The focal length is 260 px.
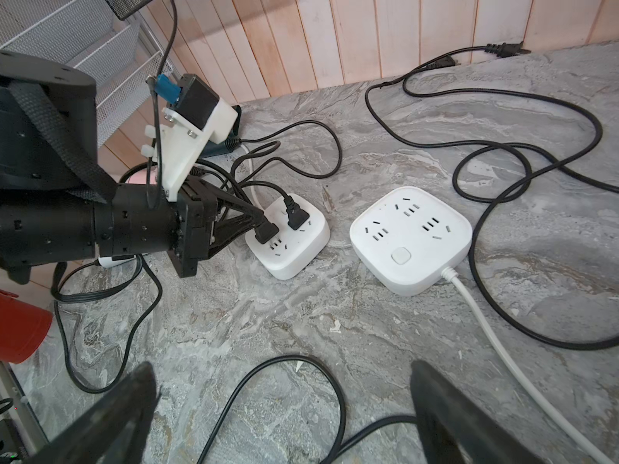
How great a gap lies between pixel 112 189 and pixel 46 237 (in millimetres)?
49

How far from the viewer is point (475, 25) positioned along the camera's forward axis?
1.434ft

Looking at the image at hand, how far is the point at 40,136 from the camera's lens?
0.136m

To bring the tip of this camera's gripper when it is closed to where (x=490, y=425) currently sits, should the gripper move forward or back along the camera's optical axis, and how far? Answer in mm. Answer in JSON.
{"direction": "back", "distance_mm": 26}

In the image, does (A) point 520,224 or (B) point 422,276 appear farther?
(A) point 520,224

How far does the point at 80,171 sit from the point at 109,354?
0.342 meters

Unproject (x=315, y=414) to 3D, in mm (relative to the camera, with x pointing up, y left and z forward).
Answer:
(-160, -5, 246)

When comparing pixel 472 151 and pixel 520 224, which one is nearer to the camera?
pixel 520 224

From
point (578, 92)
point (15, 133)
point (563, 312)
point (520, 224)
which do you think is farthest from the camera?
point (578, 92)

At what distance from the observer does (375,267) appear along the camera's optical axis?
27.7 centimetres

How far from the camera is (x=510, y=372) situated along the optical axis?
8.82 inches

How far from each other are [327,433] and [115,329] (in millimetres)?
361

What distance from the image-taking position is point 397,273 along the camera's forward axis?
0.870 ft

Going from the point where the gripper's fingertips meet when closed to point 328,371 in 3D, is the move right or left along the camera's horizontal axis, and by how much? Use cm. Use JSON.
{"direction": "right", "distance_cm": 2.6}

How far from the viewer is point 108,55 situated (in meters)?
0.522

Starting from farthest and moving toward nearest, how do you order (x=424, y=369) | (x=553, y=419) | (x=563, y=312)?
1. (x=563, y=312)
2. (x=553, y=419)
3. (x=424, y=369)

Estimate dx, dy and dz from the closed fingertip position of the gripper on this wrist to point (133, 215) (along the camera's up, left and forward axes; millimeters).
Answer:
(61, 126, 90)

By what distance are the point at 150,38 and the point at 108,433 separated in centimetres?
82.4

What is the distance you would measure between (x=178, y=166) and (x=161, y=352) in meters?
0.263

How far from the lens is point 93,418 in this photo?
0.210ft

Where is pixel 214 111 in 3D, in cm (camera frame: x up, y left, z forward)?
(9.1, 7.7, 20.3)

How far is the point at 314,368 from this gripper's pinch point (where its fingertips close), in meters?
0.191

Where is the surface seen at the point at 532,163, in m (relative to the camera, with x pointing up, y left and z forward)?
(0.072, -0.247, 0.314)

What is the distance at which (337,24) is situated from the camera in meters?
0.502

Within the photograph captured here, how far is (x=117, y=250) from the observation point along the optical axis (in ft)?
0.619

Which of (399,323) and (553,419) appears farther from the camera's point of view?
(399,323)

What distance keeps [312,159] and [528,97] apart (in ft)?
0.978
